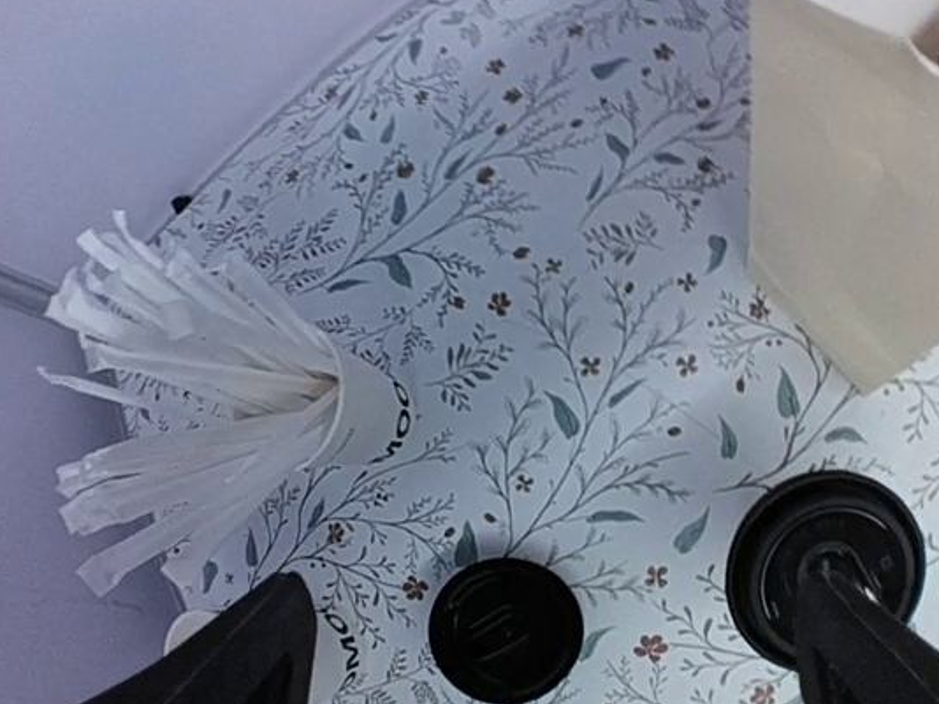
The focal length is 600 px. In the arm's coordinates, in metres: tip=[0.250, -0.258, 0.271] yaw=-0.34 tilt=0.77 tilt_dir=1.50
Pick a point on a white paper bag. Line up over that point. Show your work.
White paper bag: at (911, 190)
Going straight down, the gripper lands at: (668, 518)
Gap right in the image ≈ 0.095 m
Gap up in the image ≈ 0.100 m
Image right, in the arm's axes = (cos(yaw), sin(yaw)) = (cos(-0.34), sin(-0.34)) = (0.943, -0.333)
Image up, in the arm's axes = (-sin(yaw), cos(yaw)) = (0.333, 0.943)
Move = gap right * image right + gap up * image up = 0.095 * (0.943, -0.333) + 0.100 * (0.333, 0.943) = (0.123, 0.063) m
New position = tip + move = (0.250, -0.258) + (0.123, 0.063) = (0.373, -0.195) m
Length of the move = sqrt(0.123^2 + 0.063^2) = 0.138 m
Lined up to begin with (within 0.02 m)? 0.138 >= 0.02, so no
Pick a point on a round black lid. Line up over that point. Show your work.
Round black lid: at (829, 520)
Going straight down, the gripper lands at: (668, 518)
Gap right in the image ≈ 0.075 m
Gap up in the image ≈ 0.003 m
Image right, in the arm's axes = (cos(yaw), sin(yaw)) = (cos(-0.34), sin(-0.34)) = (0.943, -0.333)
Image up, in the arm's axes = (-sin(yaw), cos(yaw)) = (0.333, 0.943)
Move = gap right * image right + gap up * image up = 0.075 * (0.943, -0.333) + 0.003 * (0.333, 0.943) = (0.072, -0.022) m
New position = tip + move = (0.250, -0.258) + (0.072, -0.022) = (0.322, -0.280) m
Length of the move = sqrt(0.072^2 + (-0.022)^2) = 0.075 m
Lined up to begin with (within 0.02 m)? 0.075 >= 0.02, so no
